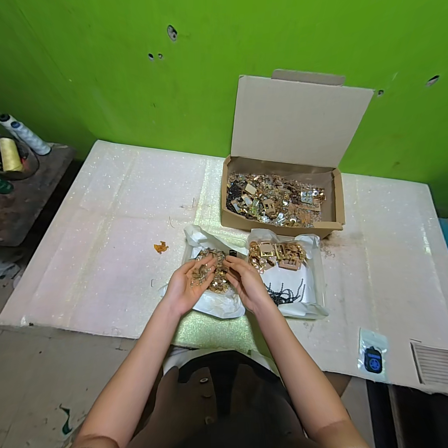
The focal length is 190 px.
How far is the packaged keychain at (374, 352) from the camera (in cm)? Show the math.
Edges: (373, 331), (372, 380)
Actual size ≈ 12.2 cm
Size in the image = √((373 - 372)² + (380 - 331)²) = 49 px
Depth = focal length × actual size / size in the image = 190 × 12.2 / 49 = 47.3 cm
